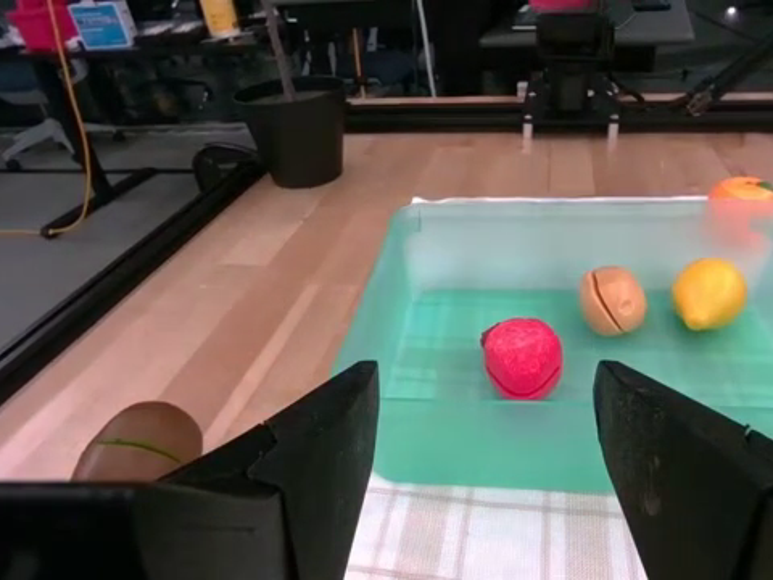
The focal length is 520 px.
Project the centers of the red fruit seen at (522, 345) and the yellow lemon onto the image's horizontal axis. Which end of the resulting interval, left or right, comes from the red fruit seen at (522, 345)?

left

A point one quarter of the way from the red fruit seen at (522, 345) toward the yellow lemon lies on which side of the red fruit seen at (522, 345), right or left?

right

